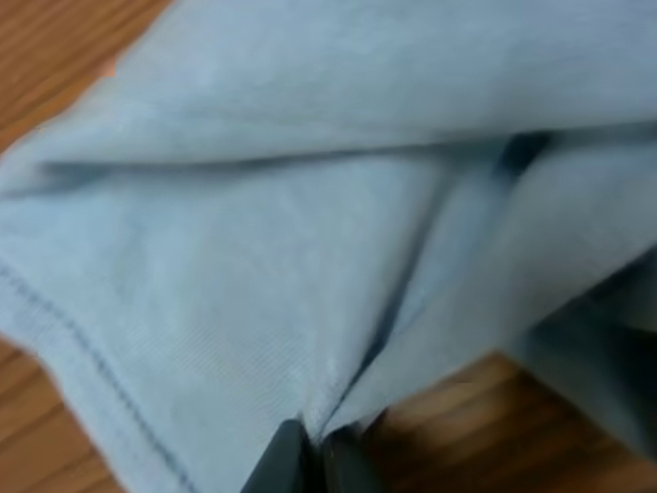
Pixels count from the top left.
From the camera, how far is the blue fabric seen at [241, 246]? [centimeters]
10.8 cm
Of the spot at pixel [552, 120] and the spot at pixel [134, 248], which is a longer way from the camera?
the spot at pixel [134, 248]
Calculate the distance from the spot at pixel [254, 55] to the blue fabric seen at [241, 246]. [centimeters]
3.9 cm
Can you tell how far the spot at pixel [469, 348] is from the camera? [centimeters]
9.5 cm
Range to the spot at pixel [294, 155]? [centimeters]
10.7 cm
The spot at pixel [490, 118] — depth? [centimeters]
9.4 cm
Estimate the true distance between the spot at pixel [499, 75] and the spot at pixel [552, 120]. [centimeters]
1.2 cm
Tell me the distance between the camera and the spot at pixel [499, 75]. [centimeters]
9.3 cm
